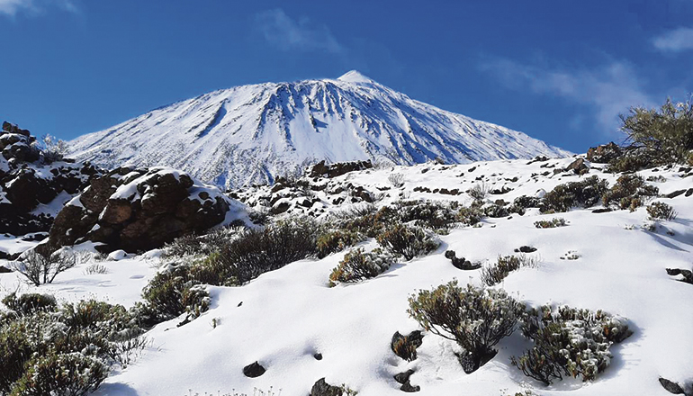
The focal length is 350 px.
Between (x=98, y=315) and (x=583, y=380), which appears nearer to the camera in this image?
(x=583, y=380)

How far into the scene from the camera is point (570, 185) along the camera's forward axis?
12000 mm

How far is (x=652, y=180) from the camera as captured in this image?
10.9 metres

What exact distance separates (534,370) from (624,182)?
1106 centimetres

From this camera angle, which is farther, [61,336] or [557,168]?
[557,168]

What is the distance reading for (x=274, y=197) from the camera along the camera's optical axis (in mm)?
24844

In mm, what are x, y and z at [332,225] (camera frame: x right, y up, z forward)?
(-459, -902, 11453)

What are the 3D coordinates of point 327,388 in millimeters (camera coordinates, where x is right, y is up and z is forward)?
(-181, -1779, 3256)

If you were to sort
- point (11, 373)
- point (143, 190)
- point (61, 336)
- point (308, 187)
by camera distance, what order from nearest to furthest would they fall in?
point (11, 373), point (61, 336), point (143, 190), point (308, 187)

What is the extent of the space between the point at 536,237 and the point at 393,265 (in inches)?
99.6

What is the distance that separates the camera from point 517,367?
316cm

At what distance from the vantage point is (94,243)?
14.8 metres

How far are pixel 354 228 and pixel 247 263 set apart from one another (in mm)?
3155

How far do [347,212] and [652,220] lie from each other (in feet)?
34.9

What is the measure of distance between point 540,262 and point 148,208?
49.5 ft

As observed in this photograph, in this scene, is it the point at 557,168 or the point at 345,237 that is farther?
the point at 557,168

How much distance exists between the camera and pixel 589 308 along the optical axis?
364cm

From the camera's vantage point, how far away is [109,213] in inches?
595

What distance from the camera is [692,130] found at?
11.8 metres

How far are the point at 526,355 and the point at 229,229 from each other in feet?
40.9

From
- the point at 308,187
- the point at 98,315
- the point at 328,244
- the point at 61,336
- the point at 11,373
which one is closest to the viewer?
the point at 11,373

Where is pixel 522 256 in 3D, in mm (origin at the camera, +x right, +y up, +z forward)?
(2557, -857, 5062)

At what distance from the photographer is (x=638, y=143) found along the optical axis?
48.4 feet
